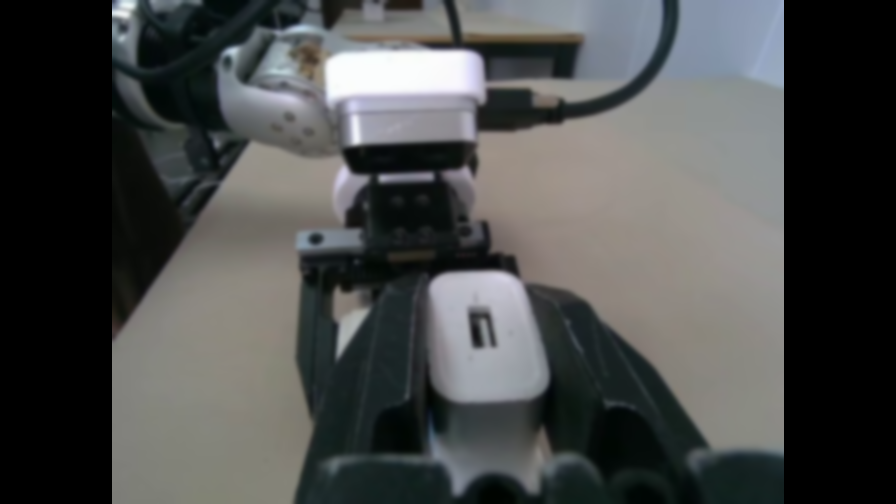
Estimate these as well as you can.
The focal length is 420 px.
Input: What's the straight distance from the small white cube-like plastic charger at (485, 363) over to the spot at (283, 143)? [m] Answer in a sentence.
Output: I'd say 0.20 m.
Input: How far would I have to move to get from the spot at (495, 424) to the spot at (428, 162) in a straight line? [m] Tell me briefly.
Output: About 0.09 m apart.
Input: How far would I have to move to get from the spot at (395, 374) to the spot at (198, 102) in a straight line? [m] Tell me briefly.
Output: ~0.23 m
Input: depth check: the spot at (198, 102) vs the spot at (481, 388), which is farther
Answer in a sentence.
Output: The spot at (198, 102) is the farther one.
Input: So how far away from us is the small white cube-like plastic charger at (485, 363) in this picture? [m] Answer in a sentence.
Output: The depth is 0.08 m.
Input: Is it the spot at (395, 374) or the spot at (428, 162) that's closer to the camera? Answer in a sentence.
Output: Pretty sure it's the spot at (395, 374).
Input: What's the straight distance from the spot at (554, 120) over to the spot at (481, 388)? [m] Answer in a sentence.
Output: They're about 0.12 m apart.
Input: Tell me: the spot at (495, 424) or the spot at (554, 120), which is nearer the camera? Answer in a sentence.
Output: It looks like the spot at (495, 424) is nearer.
